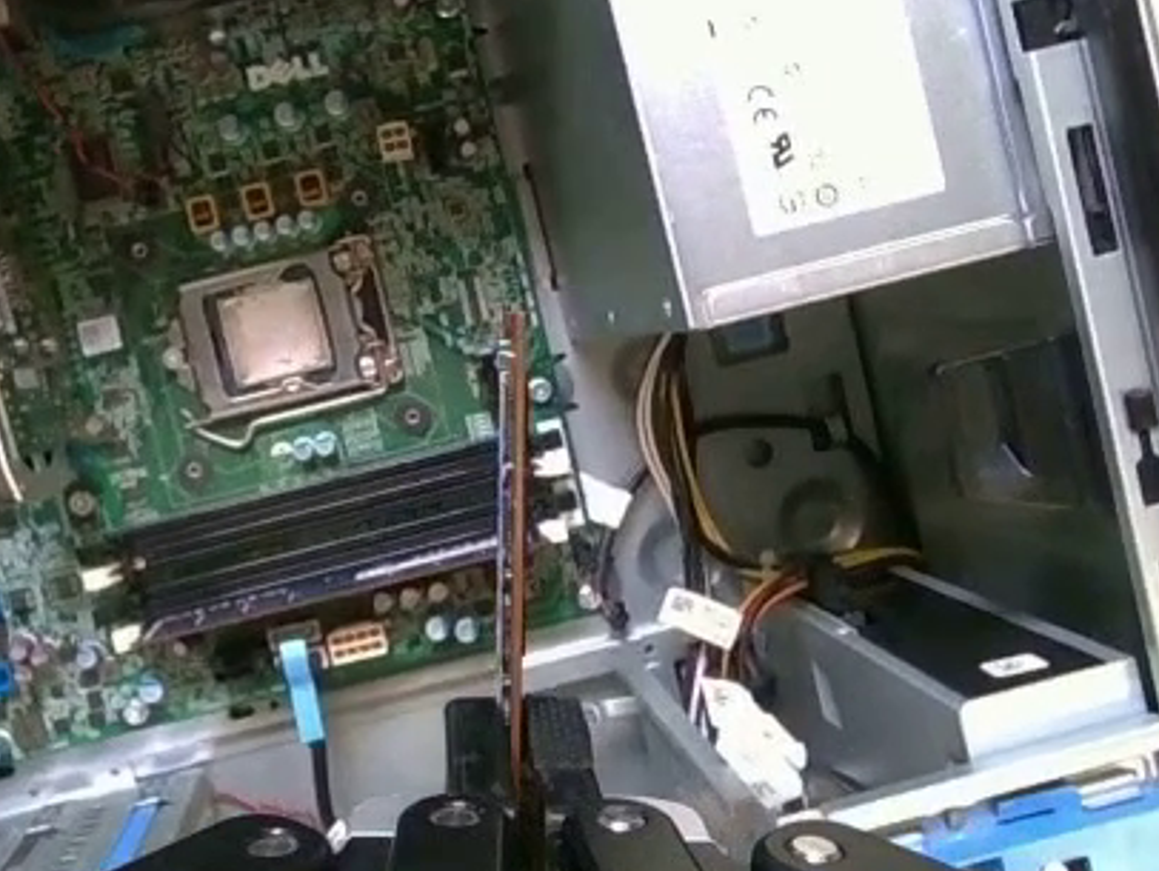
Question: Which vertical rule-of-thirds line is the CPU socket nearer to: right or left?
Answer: left

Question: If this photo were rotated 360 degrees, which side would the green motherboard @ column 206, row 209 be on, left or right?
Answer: left

